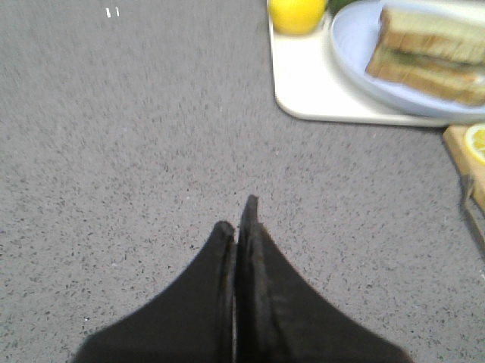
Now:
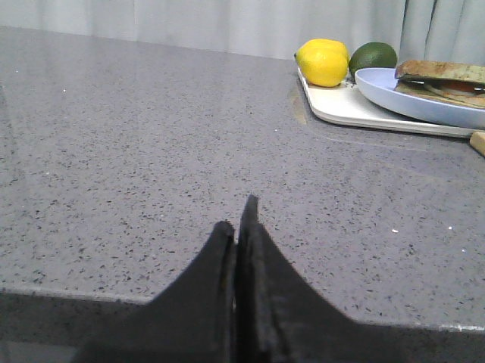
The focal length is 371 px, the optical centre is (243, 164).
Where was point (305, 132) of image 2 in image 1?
[264, 139]
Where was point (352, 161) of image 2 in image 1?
[310, 191]
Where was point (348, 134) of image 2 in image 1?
[311, 137]
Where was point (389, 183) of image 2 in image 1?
[344, 227]
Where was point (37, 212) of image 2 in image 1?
out of view
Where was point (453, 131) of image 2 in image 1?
[427, 122]
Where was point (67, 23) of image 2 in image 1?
out of view
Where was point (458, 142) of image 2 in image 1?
[430, 134]
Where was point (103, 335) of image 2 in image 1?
on the gripper
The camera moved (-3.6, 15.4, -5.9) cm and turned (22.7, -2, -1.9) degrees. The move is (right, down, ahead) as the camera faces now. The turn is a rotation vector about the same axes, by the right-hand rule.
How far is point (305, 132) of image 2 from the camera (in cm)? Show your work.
In image 1: (264, 139)
Lens distortion: small
With the camera's turn undone = (264, 139) rotated by (-22.7, 2, 1.9) degrees = (277, 292)
Parallax in y = 292 - 132 = 160 px
Pixels from centre = 292 - 164 = 128 px
Depth = (focal length * move down - pixels from centre * move ahead) / parallax = (371 * 15.4 - 128 * (-5.9)) / 160 = (5713.4 - (-755.2)) / 160 = 6468.6 / 160 = 40.4 cm
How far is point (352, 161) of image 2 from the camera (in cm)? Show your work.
In image 1: (310, 191)
Lens distortion: small
With the camera's turn undone = (310, 191) rotated by (-22.7, 2, 1.9) degrees = (329, 356)
Parallax in y = 356 - 161 = 195 px
Pixels from centre = 356 - 164 = 192 px
Depth = (focal length * move down - pixels from centre * move ahead) / parallax = (371 * 15.4 - 192 * (-5.9)) / 195 = (5713.4 - (-1132.8)) / 195 = 6846.2 / 195 = 35.1 cm
